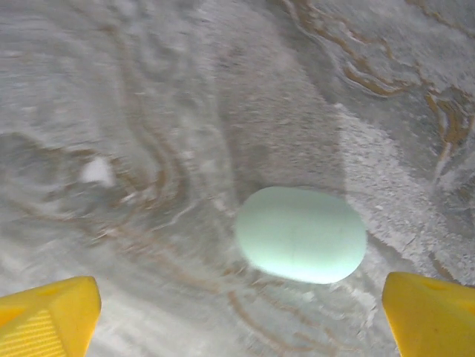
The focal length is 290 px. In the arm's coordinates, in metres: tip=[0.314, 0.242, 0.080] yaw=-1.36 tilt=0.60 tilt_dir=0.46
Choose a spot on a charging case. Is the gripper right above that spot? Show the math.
Charging case: at (300, 234)
Spot straight below the gripper: (255, 268)
Offset right in the image ≈ 0.022 m
Offset up in the image ≈ 0.016 m
Image right, in the arm's axes = (cos(yaw), sin(yaw)) = (cos(-1.36), sin(-1.36)) = (0.209, -0.978)
Image up, in the arm's axes = (-sin(yaw), cos(yaw)) = (0.978, 0.209)
Move = offset right * image right + offset up * image up = 0.022 * (0.209, -0.978) + 0.016 * (0.978, 0.209) = (0.020, -0.018) m
Target = tip + move = (0.314, 0.242) + (0.020, -0.018) = (0.334, 0.224) m
Distance to move = sqrt(0.020^2 + (-0.018)^2) = 0.027 m
Lined up (within 0.02 m)? 0.027 >= 0.02, so no
